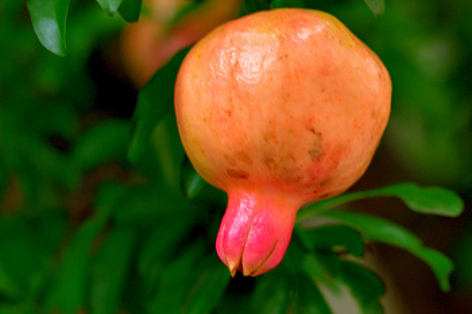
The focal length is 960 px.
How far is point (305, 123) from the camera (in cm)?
27.8
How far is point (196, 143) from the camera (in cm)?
28.8
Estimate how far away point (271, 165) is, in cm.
28.2
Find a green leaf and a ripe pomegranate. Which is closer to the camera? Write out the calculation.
Green leaf: pixel (402, 192), depth ≈ 38.3 cm
Ripe pomegranate: pixel (278, 123), depth ≈ 27.7 cm
Depths: 27.7 < 38.3
Answer: ripe pomegranate
